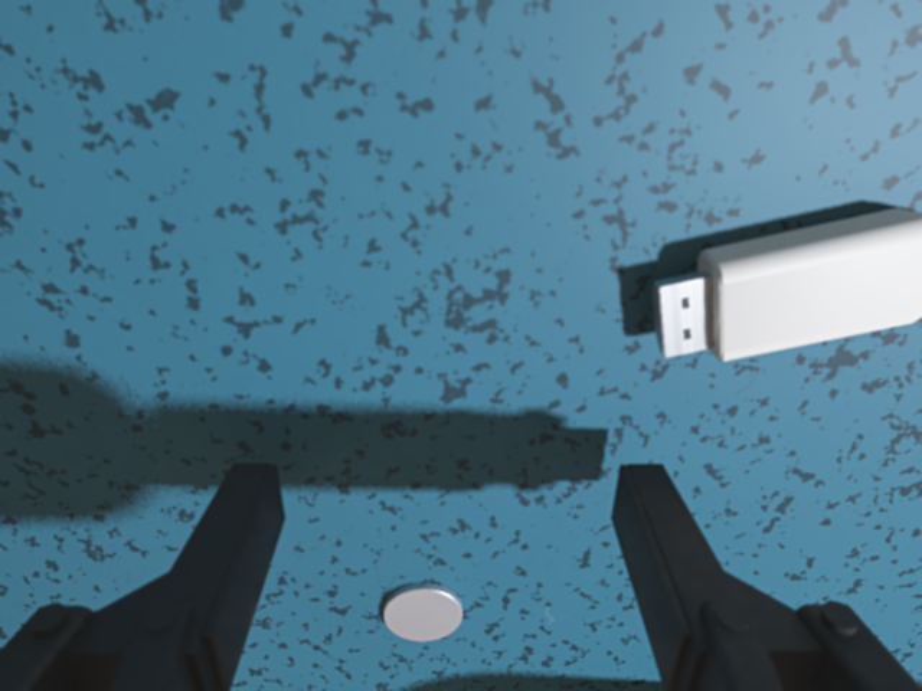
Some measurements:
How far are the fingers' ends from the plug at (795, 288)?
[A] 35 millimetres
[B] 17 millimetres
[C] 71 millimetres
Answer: C
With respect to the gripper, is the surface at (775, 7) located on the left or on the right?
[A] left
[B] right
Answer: B
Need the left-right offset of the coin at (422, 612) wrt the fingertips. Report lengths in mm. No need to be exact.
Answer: Left 7 millimetres
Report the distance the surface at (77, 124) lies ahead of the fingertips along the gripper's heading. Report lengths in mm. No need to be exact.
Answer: 8 millimetres
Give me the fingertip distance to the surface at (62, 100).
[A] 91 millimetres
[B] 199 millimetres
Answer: A
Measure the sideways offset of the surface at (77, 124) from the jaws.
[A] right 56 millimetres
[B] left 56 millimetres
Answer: B
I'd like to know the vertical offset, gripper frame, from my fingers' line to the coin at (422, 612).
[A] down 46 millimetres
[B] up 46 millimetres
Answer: A
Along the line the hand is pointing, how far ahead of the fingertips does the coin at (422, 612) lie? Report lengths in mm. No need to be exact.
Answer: 8 millimetres
